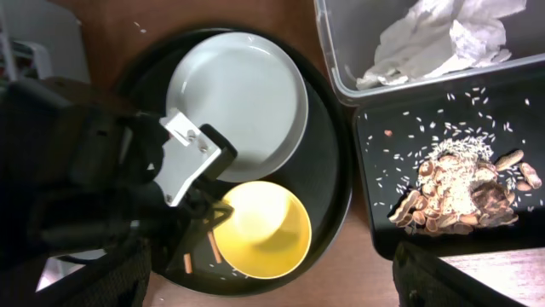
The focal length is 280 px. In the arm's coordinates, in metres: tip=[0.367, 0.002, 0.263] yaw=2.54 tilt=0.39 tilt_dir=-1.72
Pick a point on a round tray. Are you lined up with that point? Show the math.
Round tray: at (315, 174)
Going straight down, the gripper lands at: (308, 163)
Error right in the picture ≈ 0.009 m
Error up in the picture ≈ -0.013 m
Picture right, in the arm's axes = (cos(yaw), sin(yaw)) = (cos(2.54), sin(2.54)) = (-0.824, 0.566)
Picture up, in the arm's axes = (-sin(yaw), cos(yaw)) = (-0.566, -0.824)
Move = error right × picture right + error up × picture up = 0.009 × (-0.824, 0.566) + (-0.013) × (-0.566, -0.824) = (0.000, 0.016) m
Target = tip + move = (0.367, 0.002) + (0.000, 0.016) = (0.367, 0.018) m
Length of the move = √(0.000² + 0.016²) = 0.016 m
Lined up (within 0.02 m)? 0.016 < 0.02, so yes
